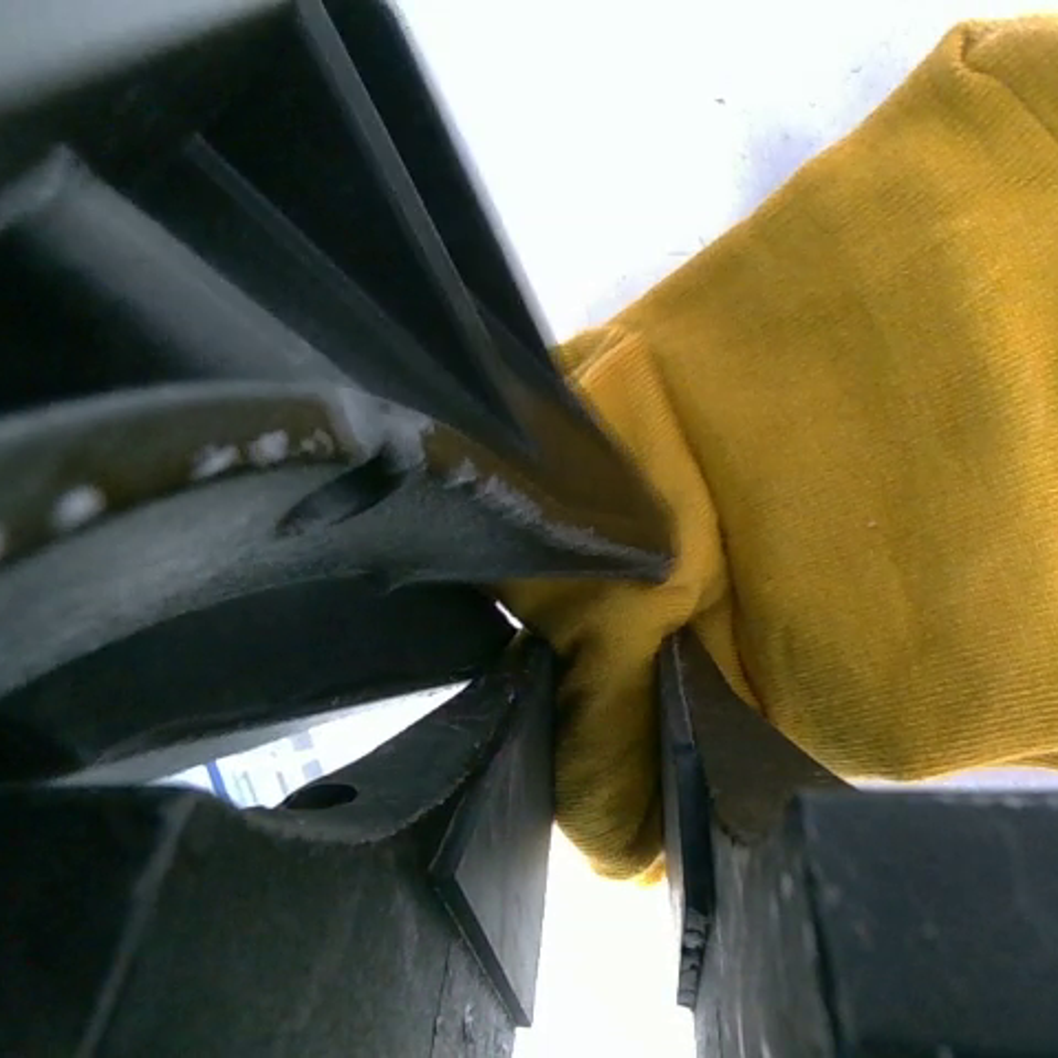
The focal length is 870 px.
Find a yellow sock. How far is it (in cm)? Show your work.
Location: (979, 400)
Edges: (867, 118), (1009, 766)
Apparent size = √((1009 - 867)² + (766 - 118)²) = 663 px
Physical size ≈ 7.9 cm
Depth = focal length · physical size / apparent size = 870 · 7.9 / 663 = 10.4 cm
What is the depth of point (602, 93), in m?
0.138
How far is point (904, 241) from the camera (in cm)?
10.0
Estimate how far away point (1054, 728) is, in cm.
9.8
